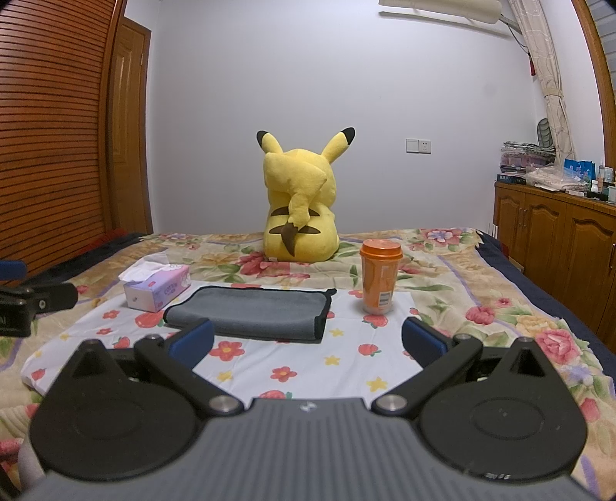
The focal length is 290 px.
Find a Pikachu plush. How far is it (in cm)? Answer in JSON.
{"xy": [300, 183], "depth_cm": 80.0}
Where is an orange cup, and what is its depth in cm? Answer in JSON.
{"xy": [381, 254], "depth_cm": 50.0}
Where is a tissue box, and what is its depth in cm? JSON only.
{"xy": [150, 295], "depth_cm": 51.5}
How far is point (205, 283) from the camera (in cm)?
69.2
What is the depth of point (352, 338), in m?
0.460
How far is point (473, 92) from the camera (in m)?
1.484
